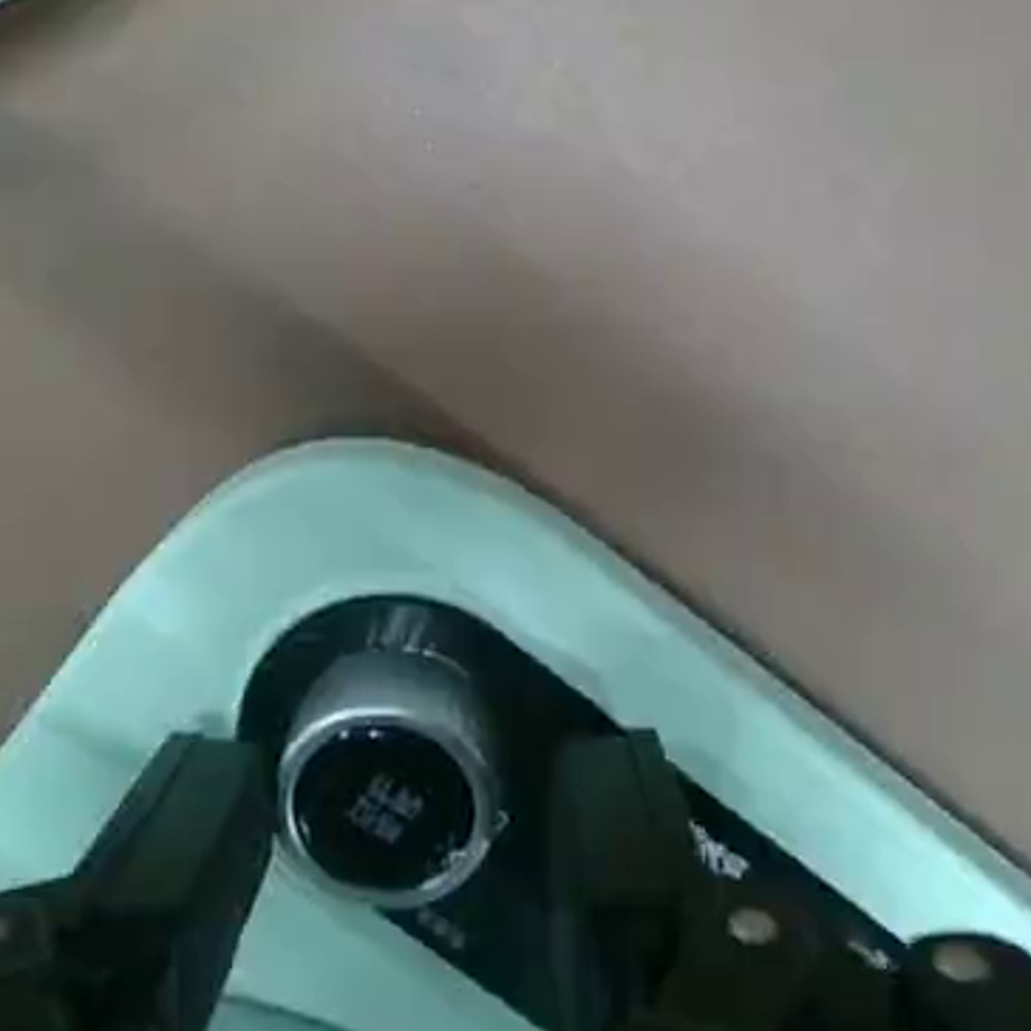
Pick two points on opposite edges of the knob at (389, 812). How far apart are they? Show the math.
Physical size ≈ 3.7 cm
Edge pixels: (389, 650), (389, 907)
Size in pixels = 907 - 650 = 257 px
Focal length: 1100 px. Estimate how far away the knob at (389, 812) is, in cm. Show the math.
Distance = focal length · physical size / size in pixels = 1100 · 3.7 / 257 = 15.8 cm
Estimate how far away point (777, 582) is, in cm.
22.5
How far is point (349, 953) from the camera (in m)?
0.182
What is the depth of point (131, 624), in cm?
17.6
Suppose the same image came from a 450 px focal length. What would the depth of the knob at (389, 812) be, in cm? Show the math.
Distance = focal length · physical size / size in pixels = 450 · 3.7 / 257 = 6.5 cm
